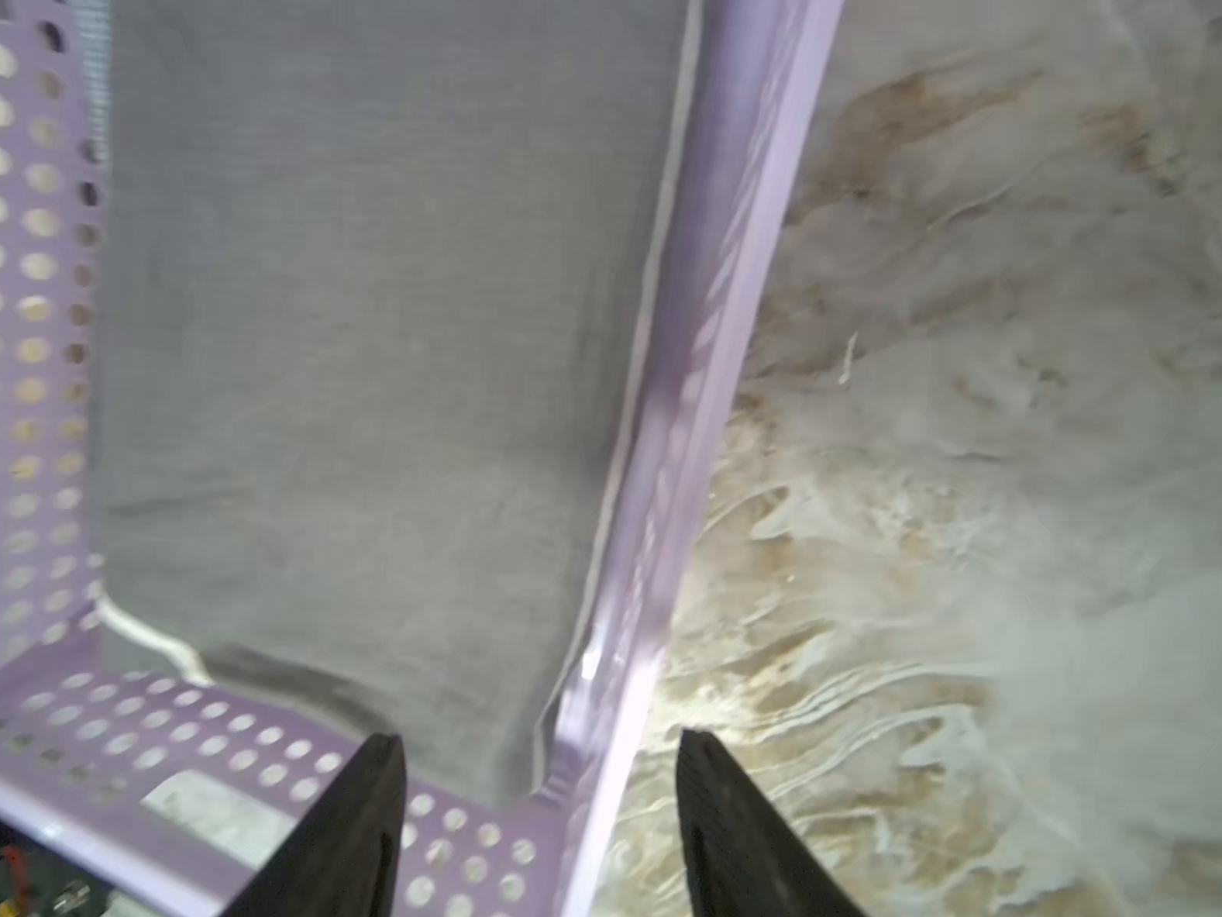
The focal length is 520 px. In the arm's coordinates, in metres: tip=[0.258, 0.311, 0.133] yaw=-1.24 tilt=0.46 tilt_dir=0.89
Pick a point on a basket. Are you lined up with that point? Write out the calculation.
Basket: at (55, 741)
Spot straight below the gripper: (622, 576)
Gap right in the picture ≈ -0.198 m
Gap up in the picture ≈ -0.054 m
Picture right, in the arm's axes = (cos(yaw), sin(yaw)) = (cos(-1.24), sin(-1.24)) = (0.325, -0.946)
Picture up, in the arm's axes = (-sin(yaw), cos(yaw)) = (0.946, 0.325)
Move = gap right × picture right + gap up × picture up = -0.198 × (0.325, -0.946) + (-0.054) × (0.946, 0.325) = (-0.115, 0.170) m
Target = tip + move = (0.258, 0.311) + (-0.115, 0.170) = (0.143, 0.481) m
Length of the move = √((-0.115)² + 0.170²) = 0.205 m
Lined up (within 0.02 m)? 0.205 ≥ 0.02, so no
